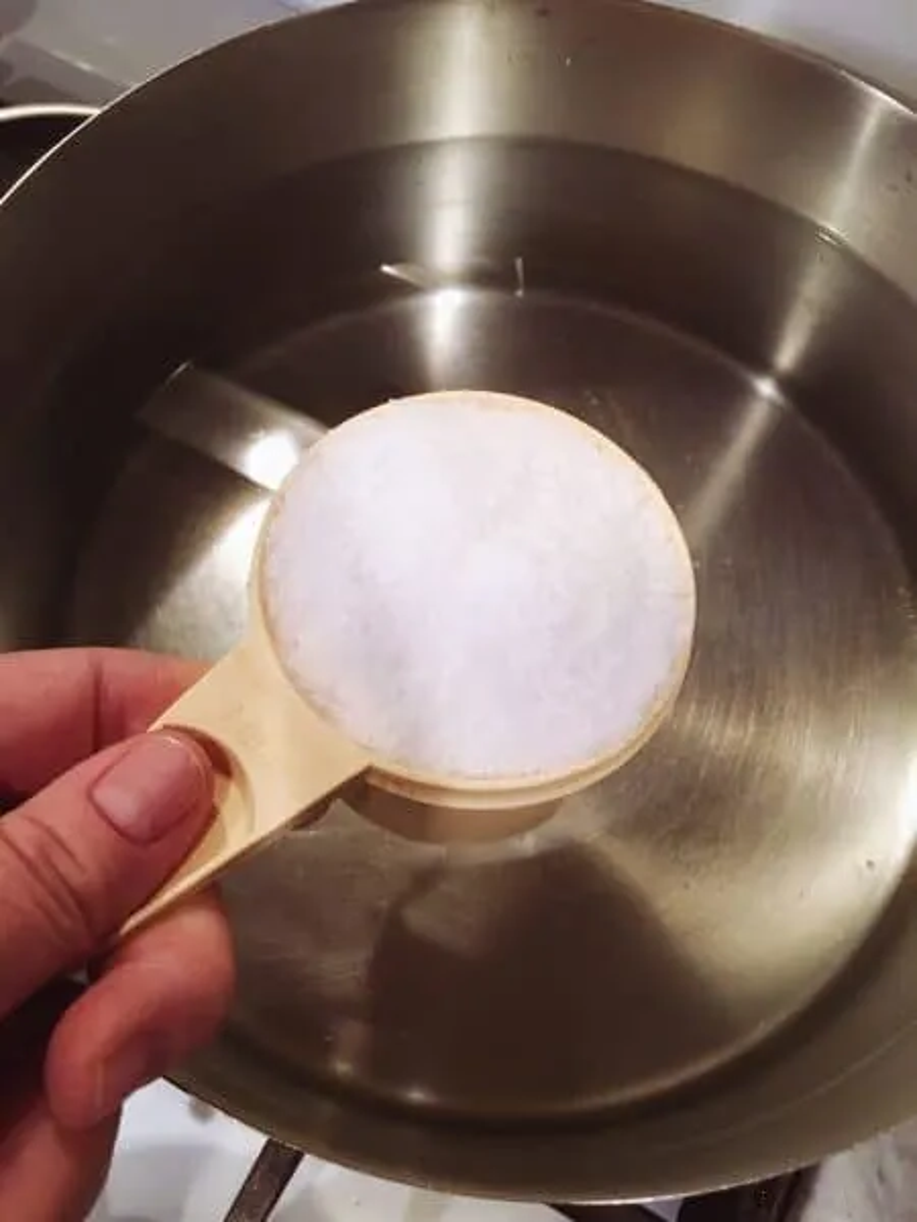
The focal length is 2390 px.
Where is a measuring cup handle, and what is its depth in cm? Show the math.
Position in the image: (253, 764)
Edge pixels: (123, 935), (284, 677)
Apparent span = sqrt((284 - 123)^2 + (935 - 677)^2) = 304 px
Real span ≈ 4.1 cm
Depth = focal length * real span / apparent span = 2390 * 4.1 / 304 = 32.2 cm
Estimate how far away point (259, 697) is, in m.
0.327
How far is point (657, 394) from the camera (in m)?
0.425
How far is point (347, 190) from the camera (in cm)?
43.2
